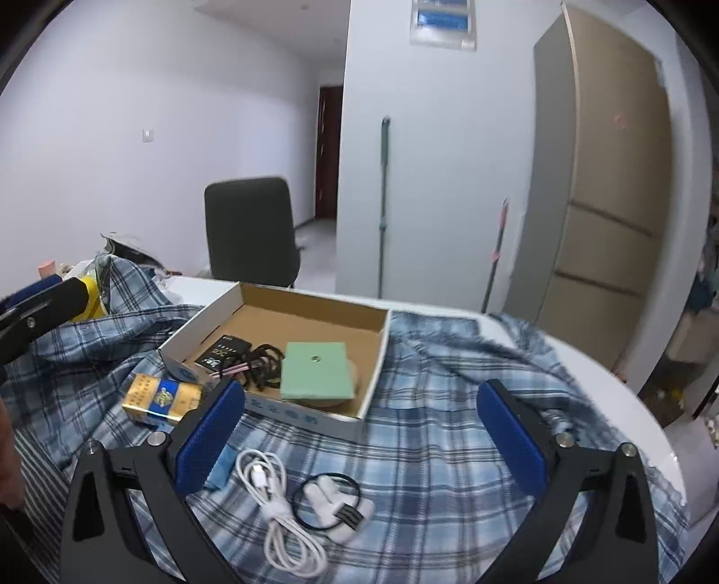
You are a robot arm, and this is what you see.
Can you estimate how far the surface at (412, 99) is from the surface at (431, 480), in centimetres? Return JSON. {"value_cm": 141.2}
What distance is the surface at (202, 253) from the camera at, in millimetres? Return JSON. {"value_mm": 2051}
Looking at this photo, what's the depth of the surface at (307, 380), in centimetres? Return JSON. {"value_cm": 26.3}
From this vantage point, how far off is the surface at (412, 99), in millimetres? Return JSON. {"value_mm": 1045}
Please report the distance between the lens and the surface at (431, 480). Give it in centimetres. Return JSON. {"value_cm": 19.4}
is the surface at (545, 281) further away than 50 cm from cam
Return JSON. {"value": true}
